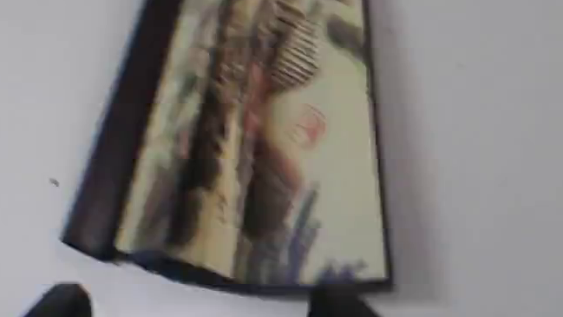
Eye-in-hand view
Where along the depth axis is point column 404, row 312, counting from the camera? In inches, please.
10.5 in
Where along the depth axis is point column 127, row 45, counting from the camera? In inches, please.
14.3 in
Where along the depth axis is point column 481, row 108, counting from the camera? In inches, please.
11.2 in
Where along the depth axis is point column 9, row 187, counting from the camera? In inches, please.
14.3 in
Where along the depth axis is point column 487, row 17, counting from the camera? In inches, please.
11.6 in
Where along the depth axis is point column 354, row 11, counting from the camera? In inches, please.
12.1 in
